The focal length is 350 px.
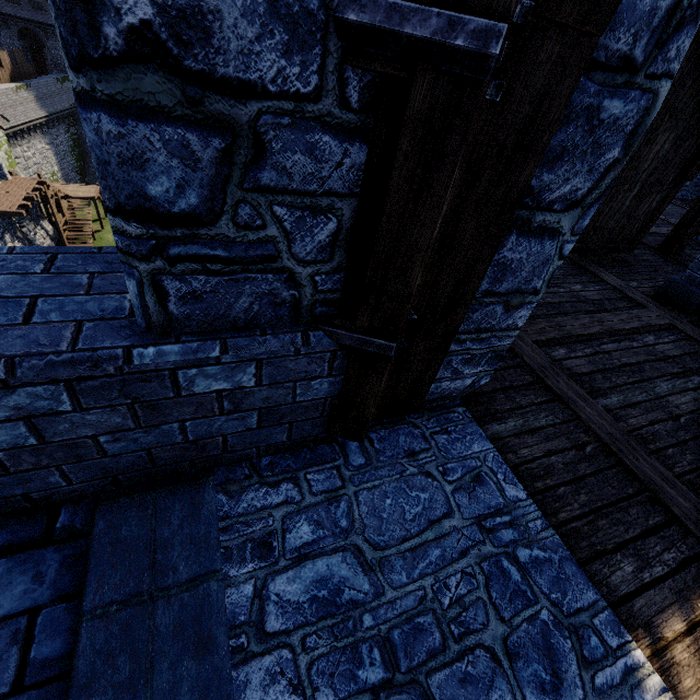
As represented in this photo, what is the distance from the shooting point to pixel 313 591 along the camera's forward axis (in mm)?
1774

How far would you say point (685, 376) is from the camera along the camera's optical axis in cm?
395

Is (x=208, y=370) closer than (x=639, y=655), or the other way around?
(x=208, y=370)

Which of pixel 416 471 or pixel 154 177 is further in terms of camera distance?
pixel 416 471

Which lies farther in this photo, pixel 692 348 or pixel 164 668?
pixel 692 348

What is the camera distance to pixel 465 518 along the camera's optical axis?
2.20m

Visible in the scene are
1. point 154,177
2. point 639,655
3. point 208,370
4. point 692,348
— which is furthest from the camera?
point 692,348

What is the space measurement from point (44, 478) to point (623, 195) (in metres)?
7.52

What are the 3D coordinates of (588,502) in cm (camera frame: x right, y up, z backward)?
(171, -109, -250)

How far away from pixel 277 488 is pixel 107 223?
43.1 m

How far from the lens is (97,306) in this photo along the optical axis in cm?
161

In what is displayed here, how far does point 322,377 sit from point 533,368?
2.55m

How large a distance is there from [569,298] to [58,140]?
163ft

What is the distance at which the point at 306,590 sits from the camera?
1.77 metres

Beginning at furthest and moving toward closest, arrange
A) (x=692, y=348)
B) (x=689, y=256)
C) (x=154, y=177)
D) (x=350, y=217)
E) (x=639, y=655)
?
1. (x=689, y=256)
2. (x=692, y=348)
3. (x=639, y=655)
4. (x=350, y=217)
5. (x=154, y=177)

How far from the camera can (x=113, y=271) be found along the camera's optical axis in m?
1.82

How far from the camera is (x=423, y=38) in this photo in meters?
1.01

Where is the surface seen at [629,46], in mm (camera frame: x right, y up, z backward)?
(1102, 1197, -1380)

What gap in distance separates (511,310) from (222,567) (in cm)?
224

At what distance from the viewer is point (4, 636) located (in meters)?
1.49

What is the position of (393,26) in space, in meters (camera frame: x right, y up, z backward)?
(0.12, 0.93, -1.01)

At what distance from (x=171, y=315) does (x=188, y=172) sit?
23.6 inches

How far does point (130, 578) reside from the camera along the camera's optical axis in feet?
5.50
